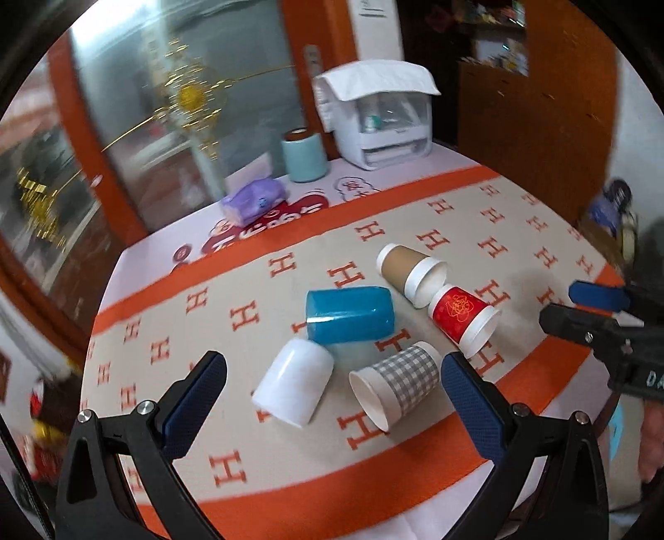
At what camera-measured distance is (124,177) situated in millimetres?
520

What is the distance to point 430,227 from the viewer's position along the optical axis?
44.6 cm

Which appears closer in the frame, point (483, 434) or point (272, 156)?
point (483, 434)

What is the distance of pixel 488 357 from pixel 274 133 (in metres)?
0.750

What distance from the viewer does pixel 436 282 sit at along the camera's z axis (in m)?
0.328

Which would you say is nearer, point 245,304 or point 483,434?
point 483,434

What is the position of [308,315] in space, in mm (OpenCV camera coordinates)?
(-26, 38, 287)

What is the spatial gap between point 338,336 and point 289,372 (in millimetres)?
73

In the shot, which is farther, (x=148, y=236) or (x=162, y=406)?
(x=148, y=236)

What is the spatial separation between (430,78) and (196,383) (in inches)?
30.38

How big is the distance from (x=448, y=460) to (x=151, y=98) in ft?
3.036

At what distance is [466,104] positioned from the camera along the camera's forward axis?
155.4 cm

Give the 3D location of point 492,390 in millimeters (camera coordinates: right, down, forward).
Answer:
(58, 39, 73)

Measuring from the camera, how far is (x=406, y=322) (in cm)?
32.7

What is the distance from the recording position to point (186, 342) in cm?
35.7

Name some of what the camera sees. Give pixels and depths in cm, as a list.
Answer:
- grey checked cup [394,384]: 21.3 cm
- white cup [295,382]: 24.4 cm

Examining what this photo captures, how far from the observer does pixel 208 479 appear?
21.4 cm

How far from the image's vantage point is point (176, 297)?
430 mm
